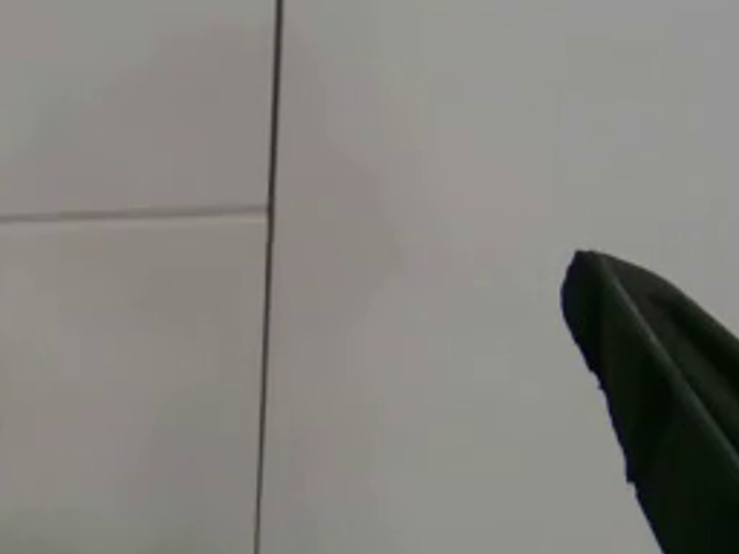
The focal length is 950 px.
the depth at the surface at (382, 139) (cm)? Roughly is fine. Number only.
35
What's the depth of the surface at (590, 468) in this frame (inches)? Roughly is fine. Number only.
20
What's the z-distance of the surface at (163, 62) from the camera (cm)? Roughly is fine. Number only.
31
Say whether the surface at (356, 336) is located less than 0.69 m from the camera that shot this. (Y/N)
Y
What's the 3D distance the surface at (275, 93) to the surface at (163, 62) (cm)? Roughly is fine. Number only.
4
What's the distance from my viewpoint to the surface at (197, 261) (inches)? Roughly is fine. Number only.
15
